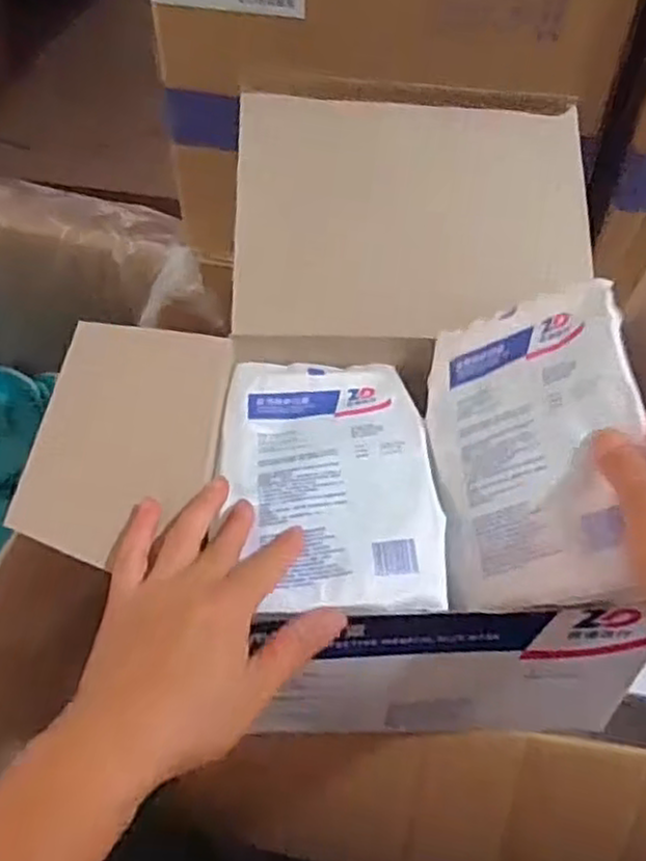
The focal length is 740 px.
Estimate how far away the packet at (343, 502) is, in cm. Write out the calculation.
Endpoints: (354, 367), (354, 615)
Physical size ≈ 15.2 cm
Size in the image = 615 - 367 = 248 px
Distance from the camera = focal length · physical size / size in the image = 740 · 15.2 / 248 = 45.4 cm
